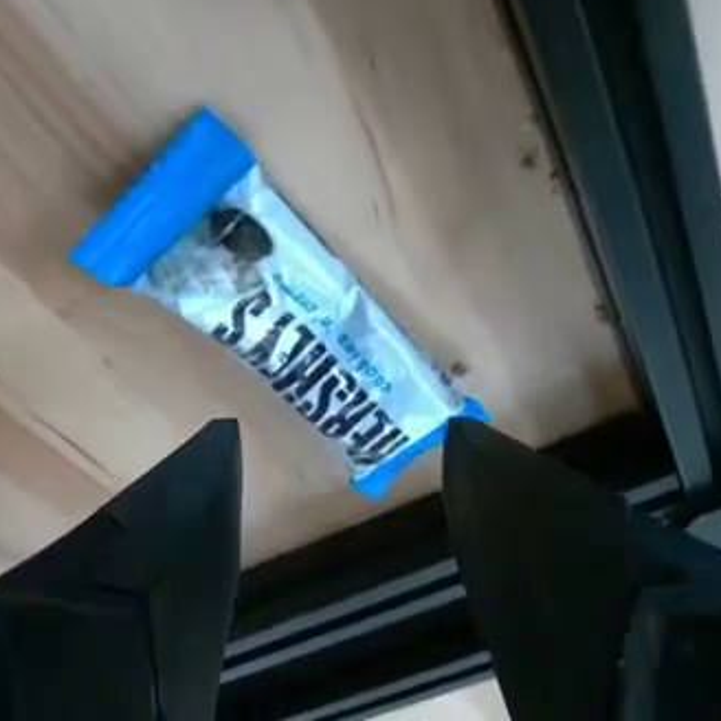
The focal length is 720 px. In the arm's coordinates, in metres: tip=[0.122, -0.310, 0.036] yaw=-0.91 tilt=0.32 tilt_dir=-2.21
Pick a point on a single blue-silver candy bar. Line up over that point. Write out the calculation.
Single blue-silver candy bar: pixel (278, 370)
Going straight down, the gripper lands at: (324, 321)
Error right in the image ≈ -0.009 m
Error up in the image ≈ -0.010 m
Image right, in the arm's axes = (cos(yaw), sin(yaw)) = (cos(-0.91), sin(-0.91)) = (0.614, -0.790)
Image up, in the arm's axes = (-sin(yaw), cos(yaw)) = (0.790, 0.614)
Move = error right × image right + error up × image up = -0.009 × (0.614, -0.790) + (-0.010) × (0.790, 0.614) = (-0.013, 0.001) m
New position = tip + move = (0.122, -0.310) + (-0.013, 0.001) = (0.109, -0.309) m
Length of the move = √((-0.013)² + 0.001²) = 0.013 m
Lined up already (within 0.02 m)? 0.013 < 0.02, so yes
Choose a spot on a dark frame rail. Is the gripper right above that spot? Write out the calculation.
Dark frame rail: pixel (603, 216)
Going straight down, the gripper lands at: (324, 321)
Error right in the image ≈ 0.045 m
Error up in the image ≈ 0.023 m
Image right, in the arm's axes = (cos(yaw), sin(yaw)) = (cos(-0.91), sin(-0.91)) = (0.614, -0.790)
Image up, in the arm's axes = (-sin(yaw), cos(yaw)) = (0.790, 0.614)
Move = error right × image right + error up × image up = 0.045 × (0.614, -0.790) + 0.023 × (0.790, 0.614) = (0.046, -0.021) m
New position = tip + move = (0.122, -0.310) + (0.046, -0.021) = (0.168, -0.331) m
Length of the move = √(0.046² + (-0.021)²) = 0.051 m
Lined up (within 0.02 m)? 0.051 ≥ 0.02, so no
